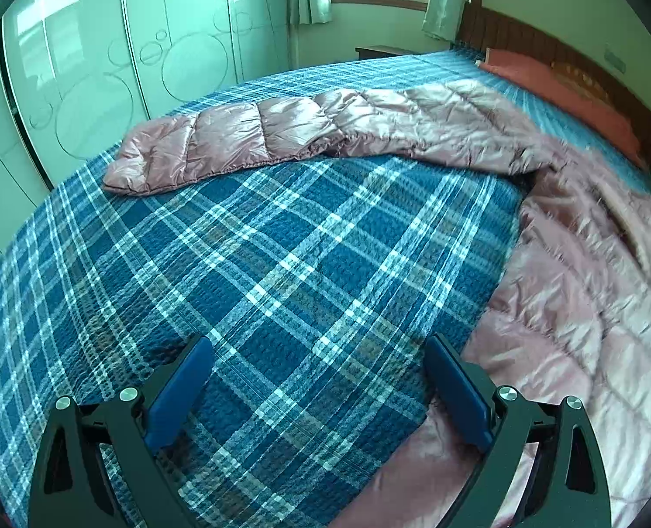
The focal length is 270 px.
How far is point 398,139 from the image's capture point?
0.651 ft

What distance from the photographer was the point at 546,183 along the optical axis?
0.163m

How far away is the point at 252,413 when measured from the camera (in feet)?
0.314

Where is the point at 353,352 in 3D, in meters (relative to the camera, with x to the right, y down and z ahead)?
(0.012, 0.038, 0.115)

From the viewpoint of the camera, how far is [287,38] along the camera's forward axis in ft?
5.311

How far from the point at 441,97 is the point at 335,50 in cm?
193.3

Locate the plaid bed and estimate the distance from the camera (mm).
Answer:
(276,262), 142 mm

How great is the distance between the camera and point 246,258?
14.3 centimetres

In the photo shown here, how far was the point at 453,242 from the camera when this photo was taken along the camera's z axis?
0.494 ft

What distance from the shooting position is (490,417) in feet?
0.202

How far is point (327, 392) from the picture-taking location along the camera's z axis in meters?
0.103

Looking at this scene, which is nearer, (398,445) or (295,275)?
(398,445)

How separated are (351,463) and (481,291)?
0.351 ft

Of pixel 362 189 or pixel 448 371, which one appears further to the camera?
pixel 362 189

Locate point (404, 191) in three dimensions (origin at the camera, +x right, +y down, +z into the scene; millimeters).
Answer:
(53, -49, 174)

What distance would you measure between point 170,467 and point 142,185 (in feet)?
0.617

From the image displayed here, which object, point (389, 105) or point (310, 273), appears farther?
point (389, 105)

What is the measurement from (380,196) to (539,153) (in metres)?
0.175
